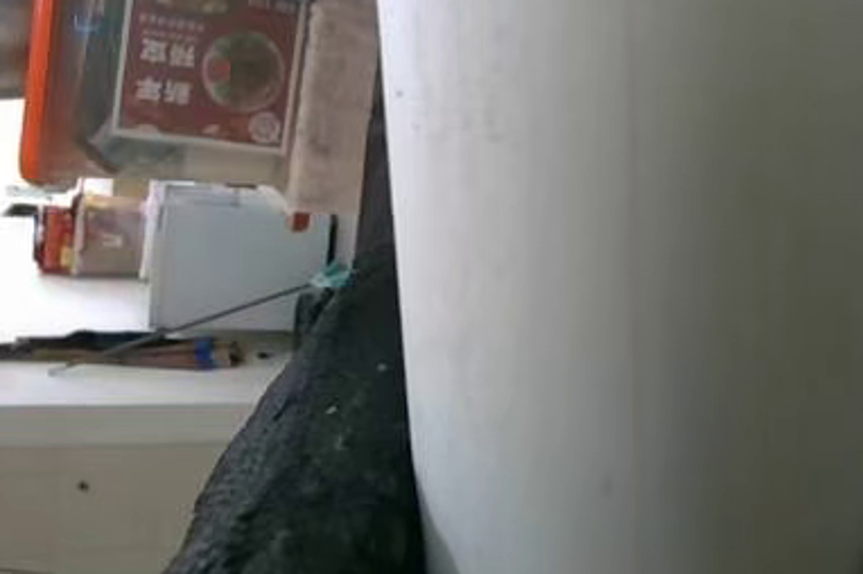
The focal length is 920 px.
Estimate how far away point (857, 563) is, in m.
0.060
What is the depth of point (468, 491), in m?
0.058
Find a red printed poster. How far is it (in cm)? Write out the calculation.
Pixel: (211, 44)
Edge pixels: (126, 37), (294, 57)
Size in pixels = √((294 − 126)² + (57 − 37)²) = 169 px
Real size ≈ 16.7 cm
Depth = focal length × real size ÷ size in pixels = 920 × 16.7 ÷ 169 = 90.9 cm
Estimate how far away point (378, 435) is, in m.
0.062
